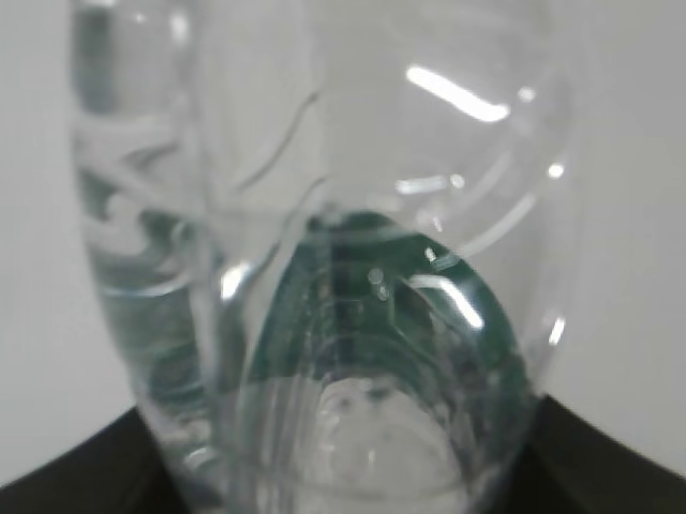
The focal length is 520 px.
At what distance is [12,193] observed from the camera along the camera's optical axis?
28.4 centimetres

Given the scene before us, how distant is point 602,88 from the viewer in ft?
0.839

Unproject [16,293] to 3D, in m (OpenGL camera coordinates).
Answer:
(-0.171, -0.030, -0.276)

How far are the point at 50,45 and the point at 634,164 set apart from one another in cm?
30.8

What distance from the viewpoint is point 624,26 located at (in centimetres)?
25.1

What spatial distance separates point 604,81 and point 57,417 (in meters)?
0.322

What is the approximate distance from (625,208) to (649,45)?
0.077 metres

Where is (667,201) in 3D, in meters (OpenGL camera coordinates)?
(0.145, 0.016, -0.239)

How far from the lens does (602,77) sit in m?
0.256

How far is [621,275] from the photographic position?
240 millimetres

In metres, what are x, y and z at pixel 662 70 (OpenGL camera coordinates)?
(0.147, 0.077, -0.246)

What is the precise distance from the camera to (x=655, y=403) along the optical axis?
0.232 metres

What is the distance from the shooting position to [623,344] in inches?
9.31

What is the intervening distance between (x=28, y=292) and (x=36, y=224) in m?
0.036

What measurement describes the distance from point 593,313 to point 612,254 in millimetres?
28

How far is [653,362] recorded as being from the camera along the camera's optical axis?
234 mm

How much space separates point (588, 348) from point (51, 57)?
0.313 m

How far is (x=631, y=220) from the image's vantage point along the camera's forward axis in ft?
0.795
